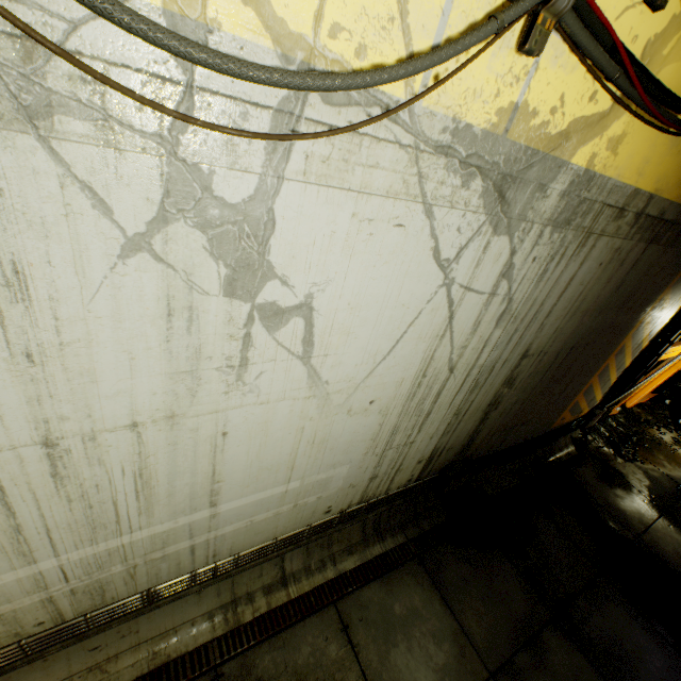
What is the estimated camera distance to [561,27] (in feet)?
6.31

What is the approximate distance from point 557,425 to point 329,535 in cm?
554

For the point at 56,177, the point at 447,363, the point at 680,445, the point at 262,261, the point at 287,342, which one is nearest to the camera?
the point at 56,177

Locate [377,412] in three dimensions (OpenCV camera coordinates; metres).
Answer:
(0.38, 0.74, 3.49)

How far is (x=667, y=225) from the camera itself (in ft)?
13.6

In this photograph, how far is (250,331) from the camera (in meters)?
2.17

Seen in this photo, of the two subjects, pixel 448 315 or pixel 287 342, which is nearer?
pixel 287 342

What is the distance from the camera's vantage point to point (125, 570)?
9.94ft

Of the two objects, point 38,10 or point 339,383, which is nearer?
point 38,10

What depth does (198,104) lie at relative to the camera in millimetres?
1396

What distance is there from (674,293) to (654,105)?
470 cm

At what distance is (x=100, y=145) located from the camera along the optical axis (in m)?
1.33

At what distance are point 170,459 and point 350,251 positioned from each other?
197cm

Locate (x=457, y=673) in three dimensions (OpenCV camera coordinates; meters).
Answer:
(1.44, 4.10, 4.20)

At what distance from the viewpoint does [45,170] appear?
1.30 meters

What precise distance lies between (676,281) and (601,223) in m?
3.55

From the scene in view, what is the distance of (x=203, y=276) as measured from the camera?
1820 millimetres

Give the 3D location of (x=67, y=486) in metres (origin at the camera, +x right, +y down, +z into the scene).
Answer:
(-1.76, 0.95, 2.20)

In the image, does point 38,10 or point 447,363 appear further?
point 447,363

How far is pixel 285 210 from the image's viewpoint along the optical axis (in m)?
1.82

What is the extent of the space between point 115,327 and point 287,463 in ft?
6.75

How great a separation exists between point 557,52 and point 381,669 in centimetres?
604

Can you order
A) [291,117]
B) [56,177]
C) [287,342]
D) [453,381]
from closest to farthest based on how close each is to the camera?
[56,177] → [291,117] → [287,342] → [453,381]
